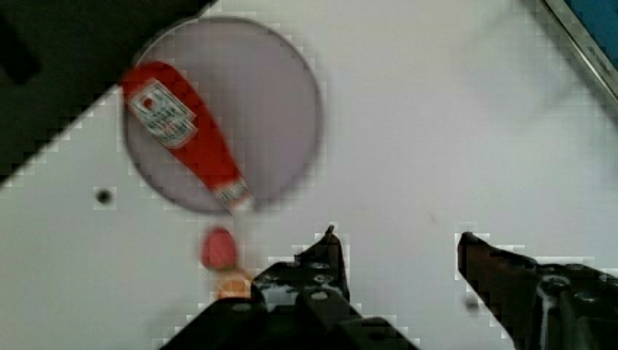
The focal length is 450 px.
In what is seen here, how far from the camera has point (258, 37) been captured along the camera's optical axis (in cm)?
44.0

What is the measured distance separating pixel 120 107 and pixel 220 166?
127 millimetres

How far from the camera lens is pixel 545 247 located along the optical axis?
0.457 metres

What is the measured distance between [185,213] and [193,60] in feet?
0.495

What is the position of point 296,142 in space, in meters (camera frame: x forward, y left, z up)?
(0.445, 0.019, 0.028)

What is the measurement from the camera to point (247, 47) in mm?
440

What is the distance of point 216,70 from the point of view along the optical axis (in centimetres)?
43.9

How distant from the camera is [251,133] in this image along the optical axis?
44.2cm

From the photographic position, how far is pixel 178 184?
447 millimetres

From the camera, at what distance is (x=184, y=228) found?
45.1cm

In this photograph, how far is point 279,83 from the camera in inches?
17.43

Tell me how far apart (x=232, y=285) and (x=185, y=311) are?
5.8cm

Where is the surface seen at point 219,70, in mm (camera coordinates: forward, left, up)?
(439, 94, 97)

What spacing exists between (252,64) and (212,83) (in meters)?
0.044

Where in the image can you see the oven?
(593,34)
